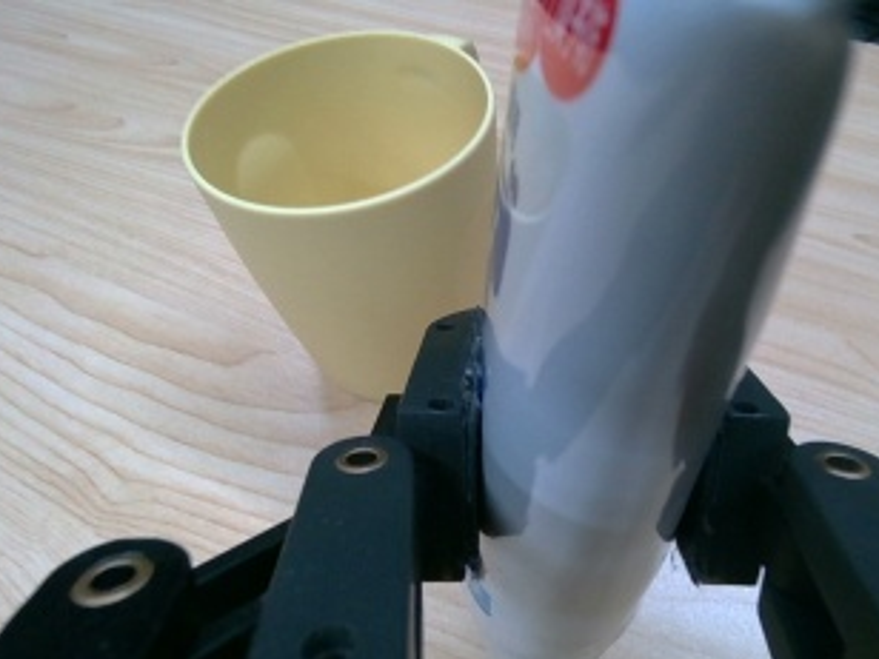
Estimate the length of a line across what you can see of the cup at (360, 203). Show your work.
Actual span ≈ 7.7 cm
Edge pixels: (252, 271), (492, 121)
Span in pixels = √((492 − 252)² + (271 − 121)²) = 283 px
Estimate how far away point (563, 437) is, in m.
0.068
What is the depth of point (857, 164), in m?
0.303
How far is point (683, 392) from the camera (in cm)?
6.4
